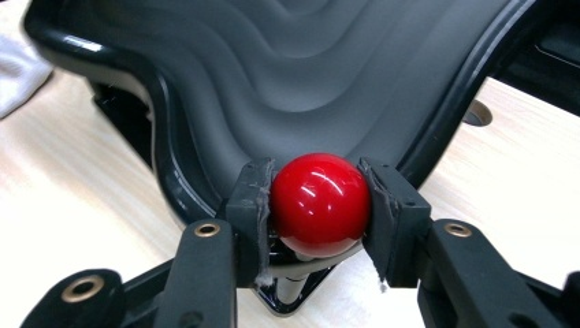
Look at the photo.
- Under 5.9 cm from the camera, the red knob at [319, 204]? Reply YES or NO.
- NO
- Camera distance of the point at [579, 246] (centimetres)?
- around 24.9 cm
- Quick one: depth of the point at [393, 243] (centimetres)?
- around 7.4 cm
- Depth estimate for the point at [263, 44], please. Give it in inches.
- around 7.4 in
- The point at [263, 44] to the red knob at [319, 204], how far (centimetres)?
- around 13.9 cm
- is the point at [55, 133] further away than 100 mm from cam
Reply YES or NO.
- YES
